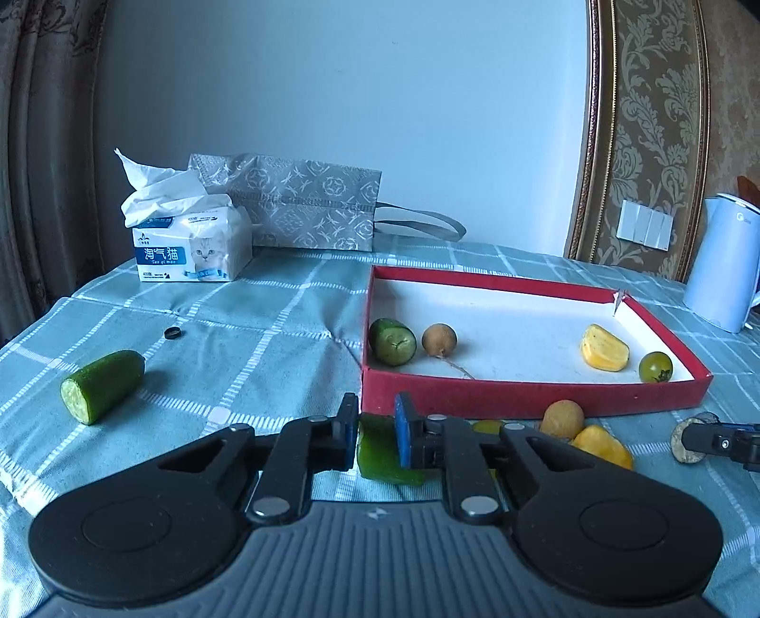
the small round brown fruit @ (439, 337) physical width:
2.7cm
the tissue pack @ (207, 245) distance from the small round brown fruit @ (439, 337):
26.8cm
the tissue pack camera depth:
35.6cm
